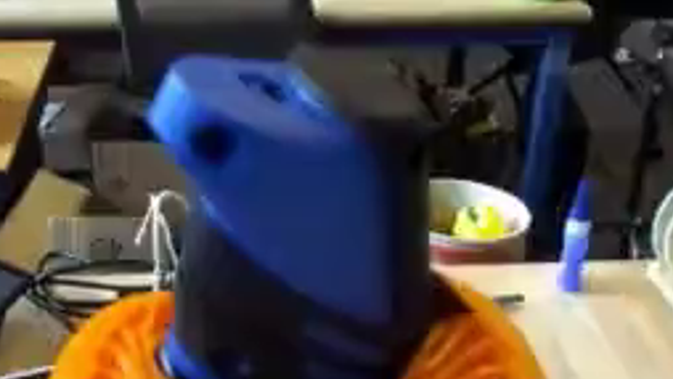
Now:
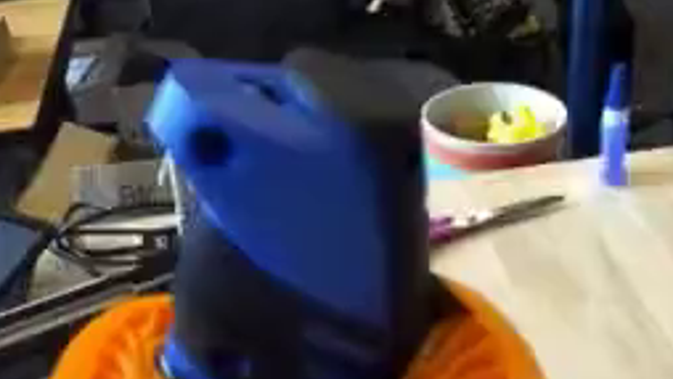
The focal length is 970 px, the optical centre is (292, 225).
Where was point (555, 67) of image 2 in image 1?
[510, 167]
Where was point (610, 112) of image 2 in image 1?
[574, 223]
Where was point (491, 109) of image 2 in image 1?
[457, 205]
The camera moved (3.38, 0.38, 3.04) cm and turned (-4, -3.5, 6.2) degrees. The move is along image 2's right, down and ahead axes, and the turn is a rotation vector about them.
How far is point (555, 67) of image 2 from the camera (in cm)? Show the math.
Match in image 1: (510, 167)
Lens distortion: small
Corrected for the turn = (510, 167) rotated by (4, 3.5, -6.2) degrees = (564, 70)
Parallax in x = 564 − 555 = 9 px, too small to triangulate
Estimated depth ≈ 266.3 cm
